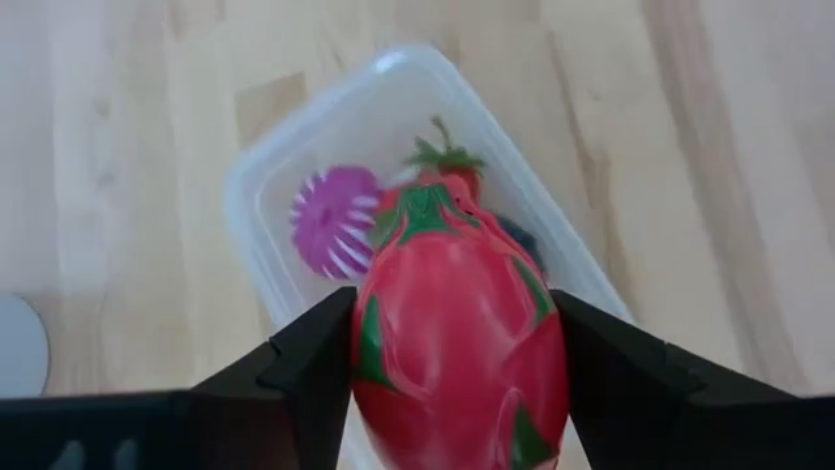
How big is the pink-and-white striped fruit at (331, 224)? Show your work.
Actual span ~ 5.2 cm
Edge pixels: (325, 276), (340, 166)
Span in the image = sqrt((340 - 325)**2 + (276 - 166)**2) = 111 px
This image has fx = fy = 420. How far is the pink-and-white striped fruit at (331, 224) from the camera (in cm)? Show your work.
Depth = focal length * actual span / span in the image = 420 * 5.2 / 111 = 19.7 cm
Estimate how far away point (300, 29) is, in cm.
25.6
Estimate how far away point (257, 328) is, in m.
0.24
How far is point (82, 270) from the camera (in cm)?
26.9
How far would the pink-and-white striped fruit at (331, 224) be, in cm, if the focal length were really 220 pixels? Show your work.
Depth = focal length * actual span / span in the image = 220 * 5.2 / 111 = 10.3 cm
